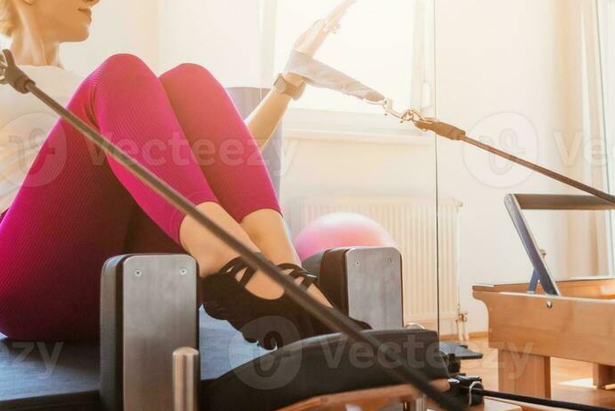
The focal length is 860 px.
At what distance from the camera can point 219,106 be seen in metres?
1.33

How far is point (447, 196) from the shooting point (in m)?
2.67

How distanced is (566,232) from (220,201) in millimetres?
1041

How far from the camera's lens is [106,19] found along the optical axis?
3.57 metres

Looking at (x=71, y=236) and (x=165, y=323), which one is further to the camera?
(x=71, y=236)

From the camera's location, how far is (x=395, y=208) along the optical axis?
3.53 meters

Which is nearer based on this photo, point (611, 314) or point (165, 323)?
point (165, 323)

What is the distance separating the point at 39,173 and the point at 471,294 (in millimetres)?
1451

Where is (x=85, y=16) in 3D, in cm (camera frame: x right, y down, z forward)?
(-45, -39, 175)

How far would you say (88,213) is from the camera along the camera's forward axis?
1276mm

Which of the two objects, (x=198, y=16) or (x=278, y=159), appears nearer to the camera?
(x=278, y=159)

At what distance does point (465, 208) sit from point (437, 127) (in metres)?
1.05

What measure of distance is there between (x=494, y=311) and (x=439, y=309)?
0.54 metres

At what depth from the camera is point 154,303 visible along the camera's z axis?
98 cm

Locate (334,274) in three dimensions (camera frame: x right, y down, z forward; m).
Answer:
(0.04, 0.10, 1.25)

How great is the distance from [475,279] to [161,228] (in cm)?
132

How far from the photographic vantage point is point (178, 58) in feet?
11.7

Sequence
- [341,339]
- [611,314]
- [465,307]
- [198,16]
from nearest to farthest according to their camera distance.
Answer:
[341,339] < [611,314] < [465,307] < [198,16]

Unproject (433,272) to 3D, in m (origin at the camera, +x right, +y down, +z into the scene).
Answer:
(0.47, 0.25, 3.20)

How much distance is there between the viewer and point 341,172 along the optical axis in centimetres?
366

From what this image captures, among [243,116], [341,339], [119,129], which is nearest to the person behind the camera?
[341,339]

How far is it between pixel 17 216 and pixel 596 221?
1232 millimetres

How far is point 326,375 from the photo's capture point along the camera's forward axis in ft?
2.94
